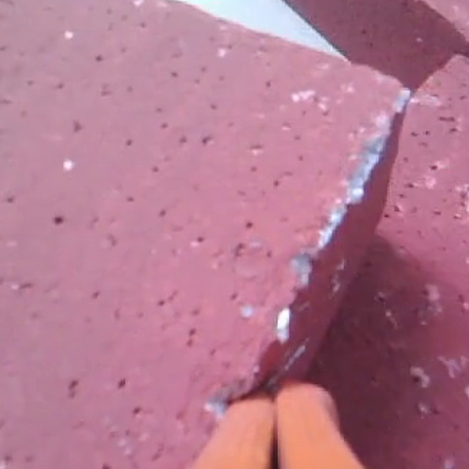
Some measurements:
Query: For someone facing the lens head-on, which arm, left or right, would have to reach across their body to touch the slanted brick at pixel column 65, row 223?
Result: left
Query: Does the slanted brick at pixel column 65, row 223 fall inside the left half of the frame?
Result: yes
